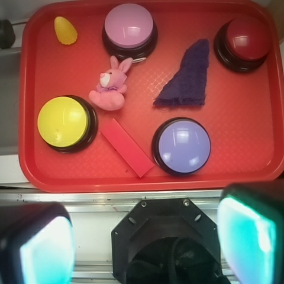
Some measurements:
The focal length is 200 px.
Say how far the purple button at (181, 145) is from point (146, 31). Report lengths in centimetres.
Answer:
Just about 17.5 centimetres.
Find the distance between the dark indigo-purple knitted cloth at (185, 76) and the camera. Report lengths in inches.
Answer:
Depth: 11.2 inches.
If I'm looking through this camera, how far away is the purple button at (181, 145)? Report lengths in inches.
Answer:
Depth: 10.3 inches.
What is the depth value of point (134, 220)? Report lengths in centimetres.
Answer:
Looks like 26.8 centimetres.
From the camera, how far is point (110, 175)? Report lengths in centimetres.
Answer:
It's 29.2 centimetres away.
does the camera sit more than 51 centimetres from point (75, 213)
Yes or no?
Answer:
No.
